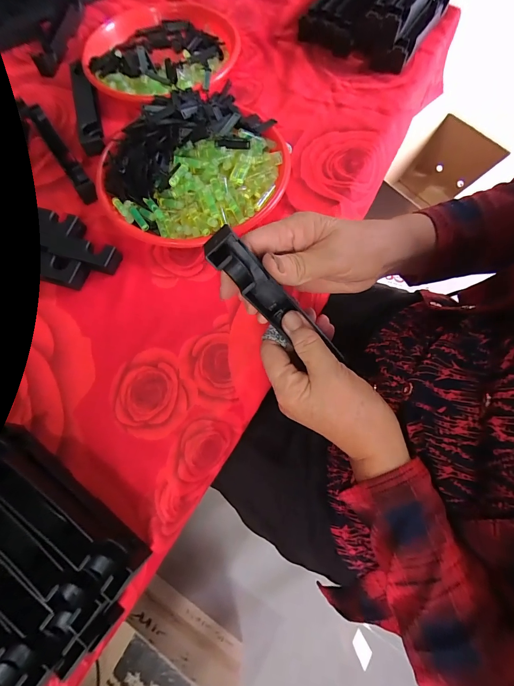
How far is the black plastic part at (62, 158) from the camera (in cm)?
44.7
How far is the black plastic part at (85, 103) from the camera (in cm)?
47.5
